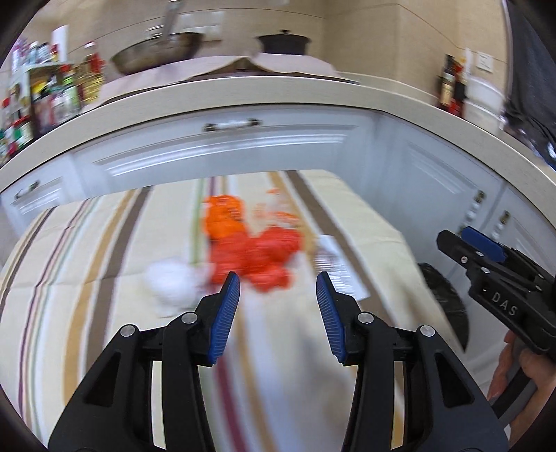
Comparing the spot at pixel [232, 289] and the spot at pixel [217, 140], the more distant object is the spot at pixel [217, 140].
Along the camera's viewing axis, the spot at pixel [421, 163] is 0.435 m out.
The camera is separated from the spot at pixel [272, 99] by 0.390 m.
